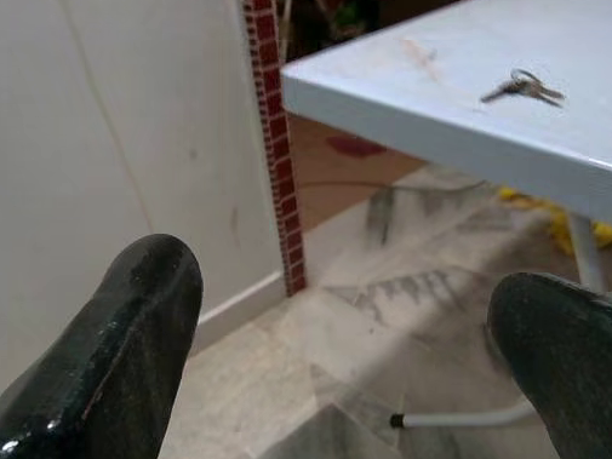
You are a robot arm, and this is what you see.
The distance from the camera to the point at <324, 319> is 1222mm.
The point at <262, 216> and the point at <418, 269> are 476mm apart.
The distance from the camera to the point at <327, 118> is 518mm.
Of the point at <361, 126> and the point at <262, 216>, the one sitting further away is the point at <262, 216>.
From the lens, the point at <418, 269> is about 1349mm away.
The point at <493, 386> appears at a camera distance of 1026mm.
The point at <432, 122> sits 425mm from the camera.
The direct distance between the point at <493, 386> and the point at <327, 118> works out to 777mm.
